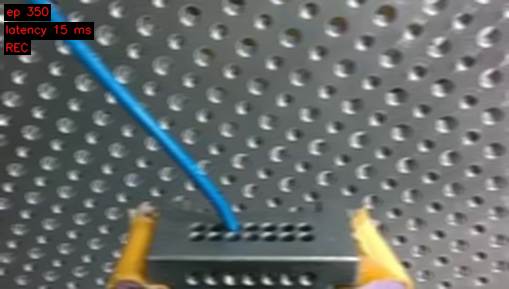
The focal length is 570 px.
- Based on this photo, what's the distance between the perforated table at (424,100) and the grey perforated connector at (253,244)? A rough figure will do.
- Around 18 centimeters
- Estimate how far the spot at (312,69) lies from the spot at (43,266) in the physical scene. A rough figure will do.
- Around 21 centimeters
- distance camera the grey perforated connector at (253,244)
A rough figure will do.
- Around 11 centimeters
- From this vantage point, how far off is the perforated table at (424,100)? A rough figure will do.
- Around 26 centimeters
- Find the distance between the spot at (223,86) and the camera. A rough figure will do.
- Around 27 centimeters
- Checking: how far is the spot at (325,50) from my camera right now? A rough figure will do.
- Around 26 centimeters
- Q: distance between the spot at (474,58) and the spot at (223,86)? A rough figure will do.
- Around 11 centimeters
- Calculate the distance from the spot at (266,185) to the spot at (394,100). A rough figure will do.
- Around 8 centimeters
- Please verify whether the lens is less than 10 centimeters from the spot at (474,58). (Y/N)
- N
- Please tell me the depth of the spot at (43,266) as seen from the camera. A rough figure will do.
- Around 35 centimeters
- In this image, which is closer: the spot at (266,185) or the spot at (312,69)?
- The spot at (312,69)
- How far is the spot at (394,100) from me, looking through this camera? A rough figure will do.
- Around 27 centimeters
